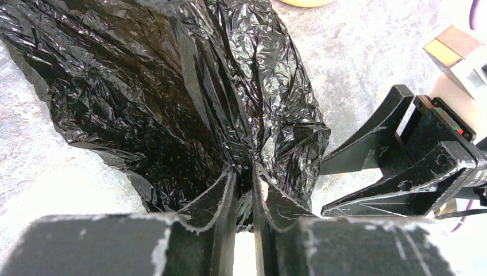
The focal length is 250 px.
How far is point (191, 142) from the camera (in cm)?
19.8
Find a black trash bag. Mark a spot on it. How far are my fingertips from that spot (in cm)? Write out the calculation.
Where the fingertips would meet: pixel (244, 169), depth ≈ 14.9 cm
Black trash bag: pixel (169, 80), depth ≈ 19.5 cm
Ahead = object depth − fingertip depth = 19.5 − 14.9 = 4.6 cm
Right of the fingertips ≈ -5.9 cm
Down from the fingertips ≈ -6.4 cm
Straight-line distance = √(ahead² + right² + down²) = √(4.6² + (-5.9)² + (-6.4)²) = 9.8 cm
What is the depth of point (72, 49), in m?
0.202
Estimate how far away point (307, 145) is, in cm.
18.5
